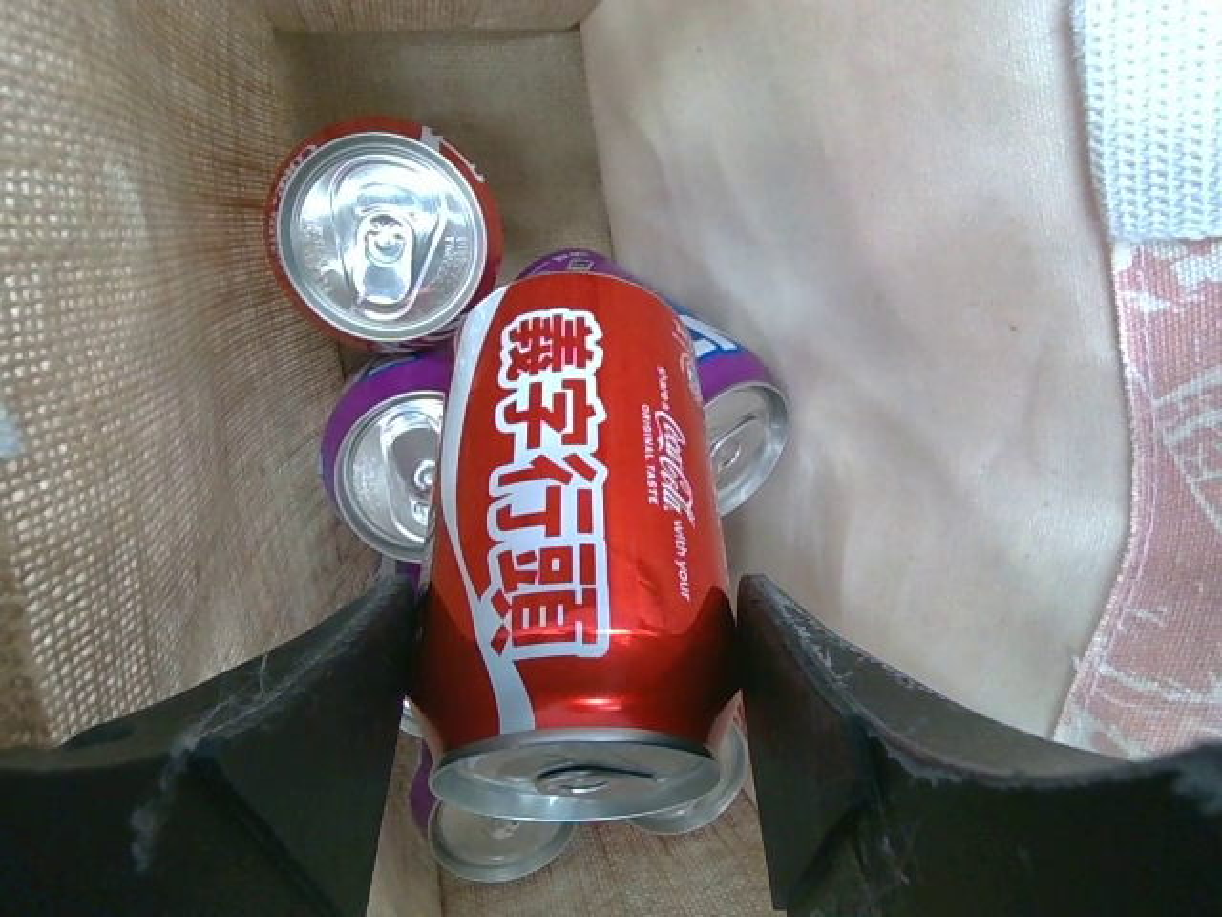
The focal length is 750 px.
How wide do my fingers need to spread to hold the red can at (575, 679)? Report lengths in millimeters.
Around 54 millimeters across.

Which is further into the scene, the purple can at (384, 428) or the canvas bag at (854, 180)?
The purple can is further.

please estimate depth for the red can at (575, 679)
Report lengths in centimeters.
11.3 centimeters.

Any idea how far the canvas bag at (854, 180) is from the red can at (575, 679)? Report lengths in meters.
That's roughly 0.140 meters.

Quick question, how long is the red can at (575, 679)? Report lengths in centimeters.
My estimate is 11.4 centimeters.

